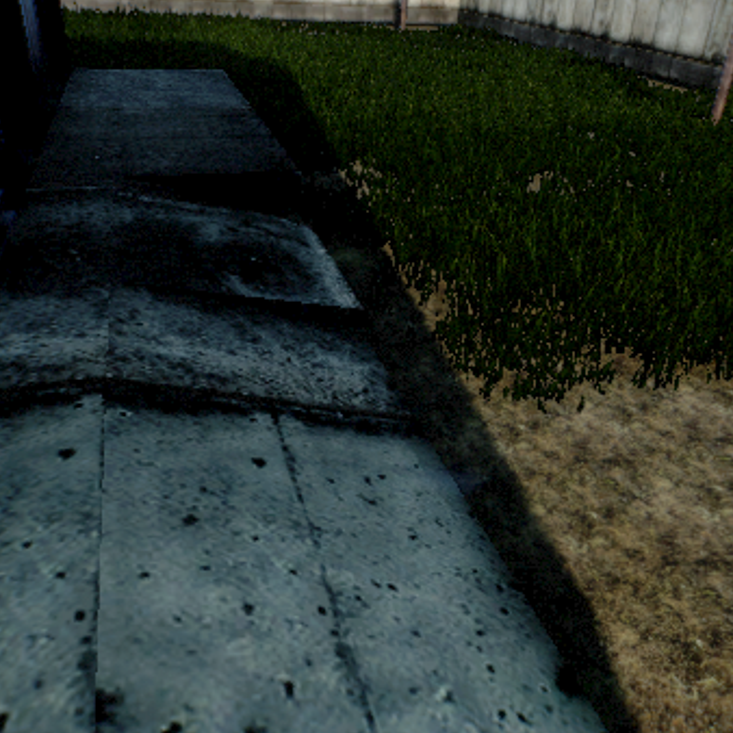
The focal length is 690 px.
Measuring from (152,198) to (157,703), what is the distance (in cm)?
624

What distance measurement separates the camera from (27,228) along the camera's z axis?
6602 millimetres

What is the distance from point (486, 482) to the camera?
4.71 metres

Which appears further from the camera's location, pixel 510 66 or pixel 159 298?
pixel 510 66

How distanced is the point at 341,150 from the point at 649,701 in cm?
940

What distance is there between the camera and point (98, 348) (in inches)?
187

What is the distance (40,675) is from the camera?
266 centimetres

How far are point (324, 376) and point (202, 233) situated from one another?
2669 millimetres

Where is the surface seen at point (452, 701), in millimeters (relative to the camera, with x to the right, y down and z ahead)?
(383, 1478, 3085)

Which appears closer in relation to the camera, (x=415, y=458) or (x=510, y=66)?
(x=415, y=458)

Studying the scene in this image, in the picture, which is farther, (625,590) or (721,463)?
(721,463)

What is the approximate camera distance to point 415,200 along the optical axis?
9211 mm

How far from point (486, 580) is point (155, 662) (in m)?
1.87

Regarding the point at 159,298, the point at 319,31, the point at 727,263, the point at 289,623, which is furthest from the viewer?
the point at 319,31

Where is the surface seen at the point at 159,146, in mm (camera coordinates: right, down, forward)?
(-2774, -2976, 9411)

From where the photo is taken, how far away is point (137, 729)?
2.54m

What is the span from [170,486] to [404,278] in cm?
444

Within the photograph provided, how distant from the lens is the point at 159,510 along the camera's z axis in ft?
11.6

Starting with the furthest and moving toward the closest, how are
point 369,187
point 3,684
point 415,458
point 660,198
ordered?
1. point 369,187
2. point 660,198
3. point 415,458
4. point 3,684

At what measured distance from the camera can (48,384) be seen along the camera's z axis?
435 cm

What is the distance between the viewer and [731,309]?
21.3 feet

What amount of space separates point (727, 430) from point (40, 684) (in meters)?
4.88

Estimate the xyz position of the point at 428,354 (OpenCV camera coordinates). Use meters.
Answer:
(0.56, -0.11, 6.18)
